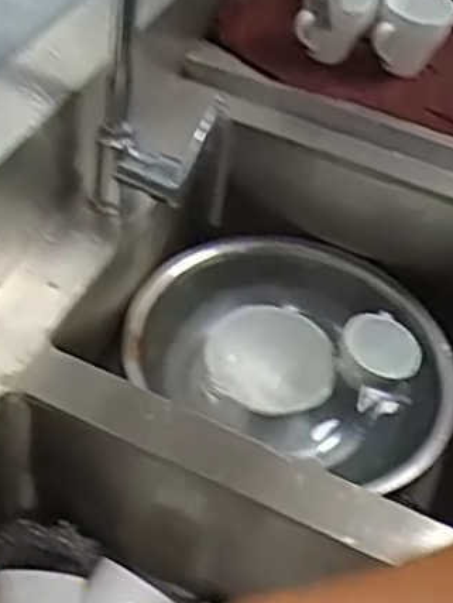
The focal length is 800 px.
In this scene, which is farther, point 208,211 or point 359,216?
point 208,211

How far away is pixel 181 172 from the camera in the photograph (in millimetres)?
750

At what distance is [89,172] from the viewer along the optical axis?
0.769 metres

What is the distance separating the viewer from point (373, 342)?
0.881m

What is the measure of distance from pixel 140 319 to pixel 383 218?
12.01 inches

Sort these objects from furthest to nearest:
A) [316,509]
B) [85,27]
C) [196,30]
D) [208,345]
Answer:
1. [196,30]
2. [208,345]
3. [85,27]
4. [316,509]

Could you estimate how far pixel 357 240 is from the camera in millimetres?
961

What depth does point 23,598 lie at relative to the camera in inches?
28.25

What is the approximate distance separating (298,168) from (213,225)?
17.8 cm

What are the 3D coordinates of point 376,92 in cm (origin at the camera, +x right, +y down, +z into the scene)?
(17.0, -23.9, 92.8)

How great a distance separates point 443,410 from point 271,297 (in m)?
0.227

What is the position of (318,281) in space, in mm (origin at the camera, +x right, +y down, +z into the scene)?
(108, -23, 956)

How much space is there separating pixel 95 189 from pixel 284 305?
27.8 cm

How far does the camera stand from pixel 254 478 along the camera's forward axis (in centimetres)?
61.2

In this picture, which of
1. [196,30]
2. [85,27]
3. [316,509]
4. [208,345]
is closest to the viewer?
[316,509]

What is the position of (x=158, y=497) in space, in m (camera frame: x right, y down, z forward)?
(-0.063, 0.183, 0.737)

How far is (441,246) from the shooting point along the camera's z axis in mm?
918

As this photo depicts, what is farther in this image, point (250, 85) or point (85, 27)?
point (250, 85)

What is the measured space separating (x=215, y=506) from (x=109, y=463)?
0.104m

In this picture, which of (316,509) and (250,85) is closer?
(316,509)

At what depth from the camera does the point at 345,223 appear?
0.960 metres

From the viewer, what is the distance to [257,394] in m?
0.889

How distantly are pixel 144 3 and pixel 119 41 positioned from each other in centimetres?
36.3
